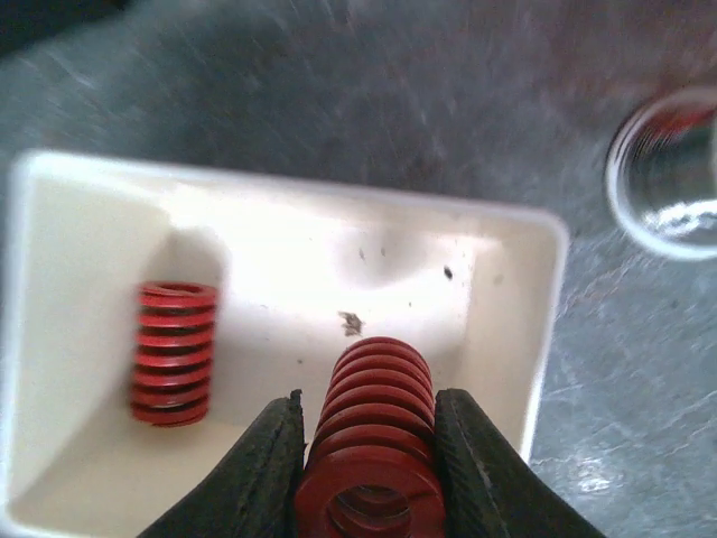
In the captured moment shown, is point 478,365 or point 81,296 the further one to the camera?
point 478,365

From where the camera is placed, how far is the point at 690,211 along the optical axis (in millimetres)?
157

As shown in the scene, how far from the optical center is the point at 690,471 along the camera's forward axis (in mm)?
178

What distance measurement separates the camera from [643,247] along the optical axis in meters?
0.174

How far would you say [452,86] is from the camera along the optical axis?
0.582ft

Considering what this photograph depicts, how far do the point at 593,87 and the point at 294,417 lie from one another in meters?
0.171

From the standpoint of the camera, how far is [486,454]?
0.214ft

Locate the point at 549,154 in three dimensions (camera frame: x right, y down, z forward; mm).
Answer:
(81, -48, 176)

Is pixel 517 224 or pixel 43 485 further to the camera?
pixel 517 224

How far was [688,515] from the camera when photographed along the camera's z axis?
179 millimetres

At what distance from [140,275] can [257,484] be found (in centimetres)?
13.0

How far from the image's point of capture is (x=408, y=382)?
9.8 cm

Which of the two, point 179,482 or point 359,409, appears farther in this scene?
point 179,482

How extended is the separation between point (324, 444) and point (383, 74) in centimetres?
15.0

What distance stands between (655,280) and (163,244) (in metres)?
0.199

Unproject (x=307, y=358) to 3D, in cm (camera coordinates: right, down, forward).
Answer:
(-1.6, 3.4, 18.4)

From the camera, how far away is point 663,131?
0.531ft

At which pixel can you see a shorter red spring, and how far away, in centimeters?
[175, 353], 16.5 centimeters
